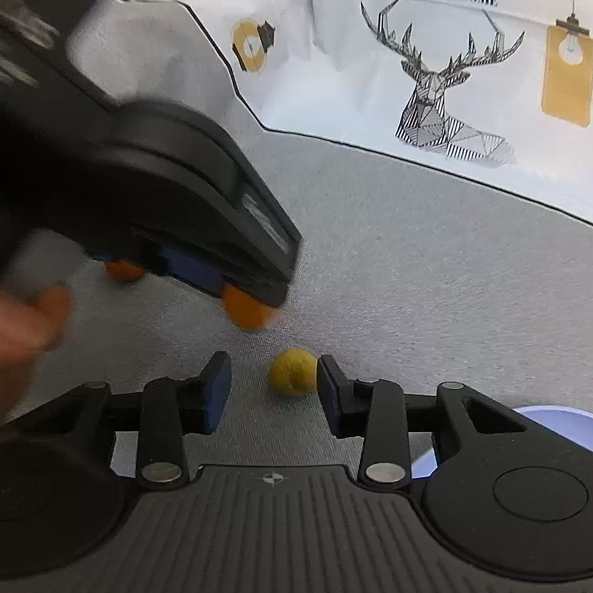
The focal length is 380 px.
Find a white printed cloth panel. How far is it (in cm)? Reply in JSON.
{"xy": [480, 60], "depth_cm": 32.4}
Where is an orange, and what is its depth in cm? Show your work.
Location: (244, 309)
Endpoints: (221, 299), (269, 323)
Size in pixels = √((269 - 221)² + (323 - 299)²) = 54 px
Physical size ≈ 3.1 cm
Distance = focal length · physical size / size in pixels = 380 · 3.1 / 54 = 21.8 cm
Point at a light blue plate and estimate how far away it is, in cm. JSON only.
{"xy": [582, 421], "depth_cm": 14.1}
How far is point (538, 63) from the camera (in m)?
0.29
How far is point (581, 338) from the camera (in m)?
0.19
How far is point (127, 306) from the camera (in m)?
0.26
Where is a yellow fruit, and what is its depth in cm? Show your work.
Location: (291, 372)
Endpoints: (292, 396), (293, 348)
Size in pixels = √((293 - 292)² + (396 - 348)²) = 48 px
Physical size ≈ 2.6 cm
Distance = focal length · physical size / size in pixels = 380 · 2.6 / 48 = 20.6 cm
